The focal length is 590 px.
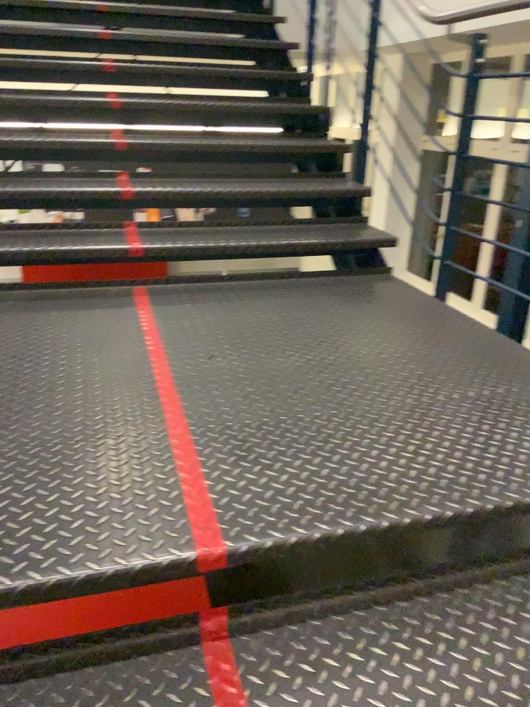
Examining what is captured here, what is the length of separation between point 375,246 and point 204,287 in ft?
2.72

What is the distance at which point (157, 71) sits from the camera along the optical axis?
3312mm

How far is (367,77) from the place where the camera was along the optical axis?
2.90m

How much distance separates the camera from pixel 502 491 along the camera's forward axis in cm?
117

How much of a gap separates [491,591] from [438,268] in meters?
1.51

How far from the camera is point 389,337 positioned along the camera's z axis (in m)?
1.89

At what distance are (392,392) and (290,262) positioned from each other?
3.72ft

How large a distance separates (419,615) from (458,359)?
847 millimetres

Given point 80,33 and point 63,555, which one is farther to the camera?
point 80,33

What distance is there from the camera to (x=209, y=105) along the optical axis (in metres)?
3.09

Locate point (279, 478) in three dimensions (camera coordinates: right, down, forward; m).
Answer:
(0.03, 0.26, 1.16)

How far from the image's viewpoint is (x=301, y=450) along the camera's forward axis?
49.7 inches

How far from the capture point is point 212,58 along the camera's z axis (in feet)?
11.3

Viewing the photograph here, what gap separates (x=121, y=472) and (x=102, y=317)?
93 cm

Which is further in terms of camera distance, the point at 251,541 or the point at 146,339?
the point at 146,339

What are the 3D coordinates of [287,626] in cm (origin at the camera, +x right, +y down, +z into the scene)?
(4, 50, 105)

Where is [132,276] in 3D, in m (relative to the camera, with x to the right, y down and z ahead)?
(-0.52, -0.28, 2.33)

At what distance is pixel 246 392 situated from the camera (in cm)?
150

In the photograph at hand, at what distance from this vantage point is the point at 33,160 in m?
2.67

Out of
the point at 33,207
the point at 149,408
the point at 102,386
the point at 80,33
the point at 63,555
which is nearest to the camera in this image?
the point at 63,555

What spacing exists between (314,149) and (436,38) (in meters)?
0.89

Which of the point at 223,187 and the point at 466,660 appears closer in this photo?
the point at 466,660

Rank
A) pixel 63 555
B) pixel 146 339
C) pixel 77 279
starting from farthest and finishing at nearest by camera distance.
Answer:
pixel 77 279 → pixel 146 339 → pixel 63 555
